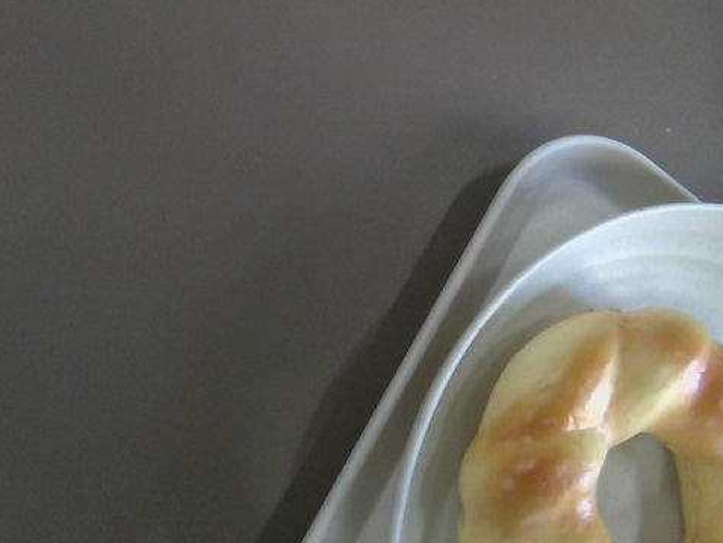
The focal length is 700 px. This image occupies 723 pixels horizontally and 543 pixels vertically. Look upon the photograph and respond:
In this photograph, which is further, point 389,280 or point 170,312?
point 389,280

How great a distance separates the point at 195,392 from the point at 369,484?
0.051 meters

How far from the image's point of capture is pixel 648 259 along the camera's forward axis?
0.216m

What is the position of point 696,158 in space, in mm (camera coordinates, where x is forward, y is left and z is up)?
(243, -114, 39)

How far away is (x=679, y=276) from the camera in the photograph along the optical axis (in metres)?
0.221

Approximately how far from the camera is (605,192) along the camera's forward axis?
226 mm

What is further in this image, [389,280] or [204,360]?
[389,280]

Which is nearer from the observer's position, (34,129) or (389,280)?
(34,129)

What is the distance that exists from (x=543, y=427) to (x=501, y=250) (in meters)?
0.060

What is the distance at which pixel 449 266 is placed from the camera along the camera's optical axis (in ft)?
0.666

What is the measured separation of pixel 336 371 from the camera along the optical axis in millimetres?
186

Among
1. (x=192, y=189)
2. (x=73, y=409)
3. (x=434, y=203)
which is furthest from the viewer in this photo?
(x=434, y=203)

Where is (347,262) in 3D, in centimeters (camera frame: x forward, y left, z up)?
(19.3, 0.4, 0.2)

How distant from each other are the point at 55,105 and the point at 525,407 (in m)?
0.138

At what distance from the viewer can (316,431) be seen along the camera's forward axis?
181mm

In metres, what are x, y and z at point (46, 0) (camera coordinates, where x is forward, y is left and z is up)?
(0.181, 0.080, 0.068)

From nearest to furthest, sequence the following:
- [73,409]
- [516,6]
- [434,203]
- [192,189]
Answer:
[73,409] < [192,189] < [434,203] < [516,6]

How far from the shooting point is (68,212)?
17.2 cm

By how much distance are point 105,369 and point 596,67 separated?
179 mm

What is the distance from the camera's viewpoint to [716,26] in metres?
0.258

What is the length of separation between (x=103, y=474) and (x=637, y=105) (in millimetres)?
199

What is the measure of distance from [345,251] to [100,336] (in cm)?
6.7

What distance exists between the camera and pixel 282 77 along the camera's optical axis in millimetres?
198
